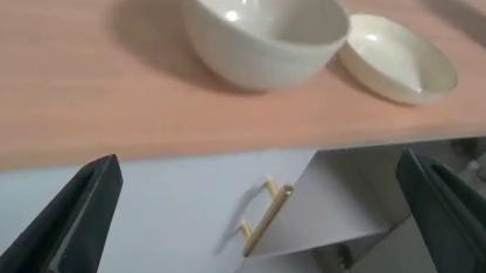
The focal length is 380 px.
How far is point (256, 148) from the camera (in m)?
0.303
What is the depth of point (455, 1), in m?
0.715
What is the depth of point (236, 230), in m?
0.463
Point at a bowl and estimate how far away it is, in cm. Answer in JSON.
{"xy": [266, 20], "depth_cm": 35.0}
